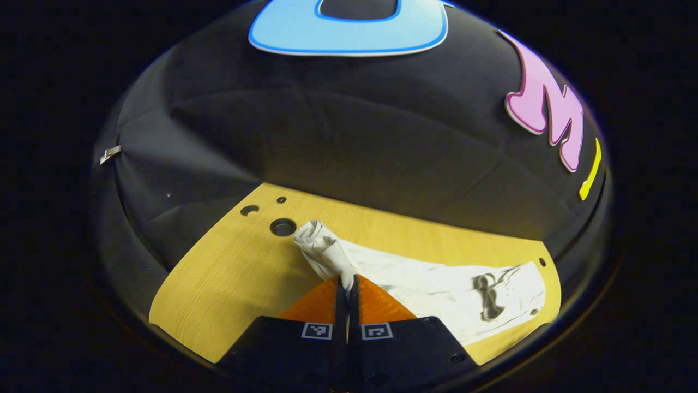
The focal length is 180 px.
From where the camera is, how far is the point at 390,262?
0.878ft

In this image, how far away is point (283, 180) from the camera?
0.386m

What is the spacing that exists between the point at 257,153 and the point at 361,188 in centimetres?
24.0

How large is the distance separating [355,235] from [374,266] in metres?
0.098

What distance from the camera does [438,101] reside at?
0.178 meters

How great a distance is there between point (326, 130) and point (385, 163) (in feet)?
0.377

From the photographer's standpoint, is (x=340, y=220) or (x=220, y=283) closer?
(x=220, y=283)

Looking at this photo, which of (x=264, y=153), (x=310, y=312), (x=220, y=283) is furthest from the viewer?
(x=264, y=153)

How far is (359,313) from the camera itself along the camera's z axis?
0.081m

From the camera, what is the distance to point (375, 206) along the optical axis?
1.290ft

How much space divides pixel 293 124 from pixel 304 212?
0.704 feet

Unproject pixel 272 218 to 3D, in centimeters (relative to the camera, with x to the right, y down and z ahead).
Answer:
(-16.4, 4.6, 34.6)

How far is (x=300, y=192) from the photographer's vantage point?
1.449ft

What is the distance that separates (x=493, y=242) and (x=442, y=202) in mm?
256

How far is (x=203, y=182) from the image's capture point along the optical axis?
368mm

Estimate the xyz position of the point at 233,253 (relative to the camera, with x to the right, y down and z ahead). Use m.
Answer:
(-0.205, 0.108, 0.247)

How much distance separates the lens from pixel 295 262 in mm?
265

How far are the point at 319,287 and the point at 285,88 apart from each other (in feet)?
0.941

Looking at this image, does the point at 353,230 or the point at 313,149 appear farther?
the point at 353,230

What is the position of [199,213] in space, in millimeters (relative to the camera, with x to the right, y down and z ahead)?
(-489, 52, 412)

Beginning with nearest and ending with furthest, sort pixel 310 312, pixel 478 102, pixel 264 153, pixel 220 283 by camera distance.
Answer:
pixel 310 312
pixel 478 102
pixel 220 283
pixel 264 153

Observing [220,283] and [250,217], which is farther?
[250,217]

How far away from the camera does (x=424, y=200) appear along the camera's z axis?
0.339m
